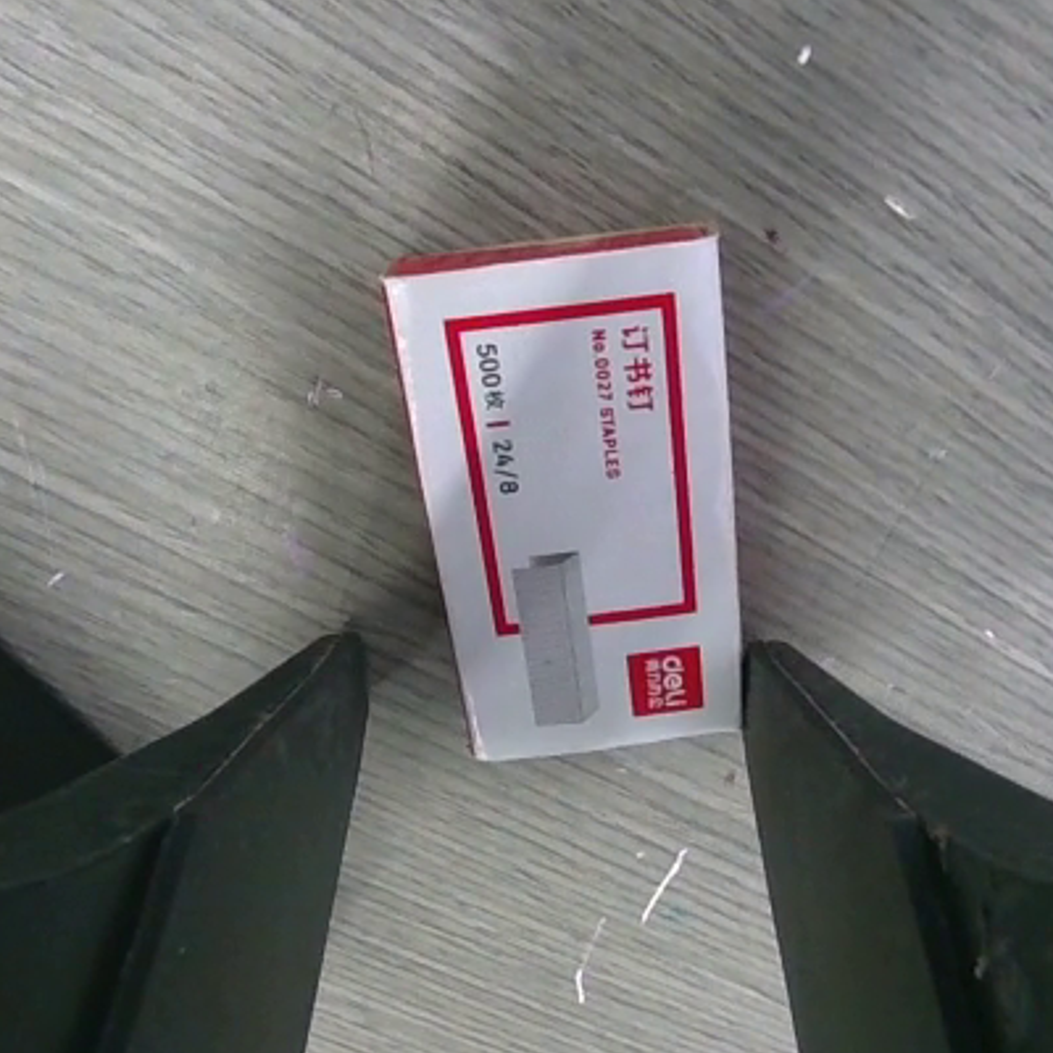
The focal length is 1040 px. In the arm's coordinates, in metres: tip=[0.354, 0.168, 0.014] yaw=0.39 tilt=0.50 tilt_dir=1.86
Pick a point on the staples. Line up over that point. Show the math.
Staples: at (569, 509)
Spot straight below the gripper: (552, 662)
Gap right in the image ~ 0.002 m
Gap up in the image ~ 0.027 m
Image right, in the arm's axes = (cos(yaw), sin(yaw)) = (cos(0.39), sin(0.39)) = (0.925, 0.380)
Image up, in the arm's axes = (-sin(yaw), cos(yaw)) = (-0.380, 0.925)
Move = gap right * image right + gap up * image up = 0.002 * (0.925, 0.380) + 0.027 * (-0.380, 0.925) = (-0.008, 0.026) m
New position = tip + move = (0.354, 0.168) + (-0.008, 0.026) = (0.346, 0.194) m
Distance to move = sqrt((-0.008)**2 + 0.026**2) = 0.027 m
Lined up before moving (within 0.02 m)? 0.027 >= 0.02, so no
